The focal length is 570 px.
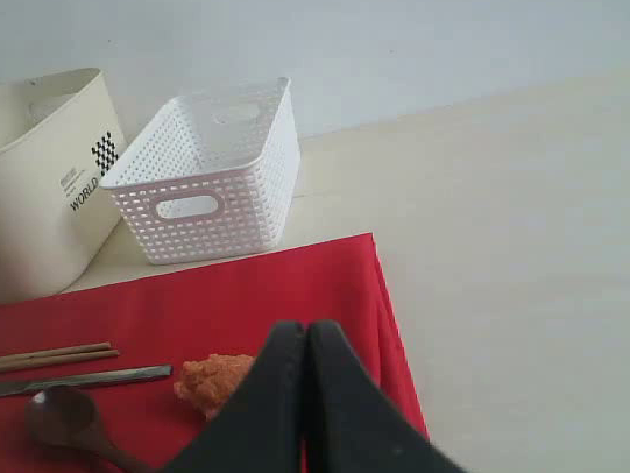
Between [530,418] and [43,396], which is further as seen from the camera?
[43,396]

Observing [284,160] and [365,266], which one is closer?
[365,266]

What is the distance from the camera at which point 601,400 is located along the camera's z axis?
32.2 centimetres

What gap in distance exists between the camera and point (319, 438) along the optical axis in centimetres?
9.0

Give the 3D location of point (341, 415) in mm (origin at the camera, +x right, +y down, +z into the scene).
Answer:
(4, 25, 83)

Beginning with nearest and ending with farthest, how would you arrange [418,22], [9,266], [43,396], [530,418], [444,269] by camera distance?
[530,418] → [43,396] → [444,269] → [9,266] → [418,22]

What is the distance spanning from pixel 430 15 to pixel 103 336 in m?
0.461

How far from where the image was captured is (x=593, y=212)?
45.5cm

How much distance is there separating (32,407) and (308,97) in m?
0.433

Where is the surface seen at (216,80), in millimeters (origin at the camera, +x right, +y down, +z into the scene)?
(-114, -179, 650)

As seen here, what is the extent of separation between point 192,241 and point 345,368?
1.397 ft

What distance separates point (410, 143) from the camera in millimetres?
615

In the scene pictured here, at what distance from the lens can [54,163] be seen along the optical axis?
492mm

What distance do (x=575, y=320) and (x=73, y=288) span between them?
410 millimetres

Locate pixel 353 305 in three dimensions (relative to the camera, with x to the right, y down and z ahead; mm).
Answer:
(27, 48, 405)

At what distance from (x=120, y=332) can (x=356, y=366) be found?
38.9 centimetres

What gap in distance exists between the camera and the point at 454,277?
42.5 cm

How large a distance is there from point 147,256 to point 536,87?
47.3cm

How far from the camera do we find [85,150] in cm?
54.4

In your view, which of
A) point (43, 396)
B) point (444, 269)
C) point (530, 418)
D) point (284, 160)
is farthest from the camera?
point (284, 160)

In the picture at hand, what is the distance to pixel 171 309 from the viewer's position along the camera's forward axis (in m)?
0.458

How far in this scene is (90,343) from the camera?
0.445 m

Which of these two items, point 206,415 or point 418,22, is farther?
point 418,22
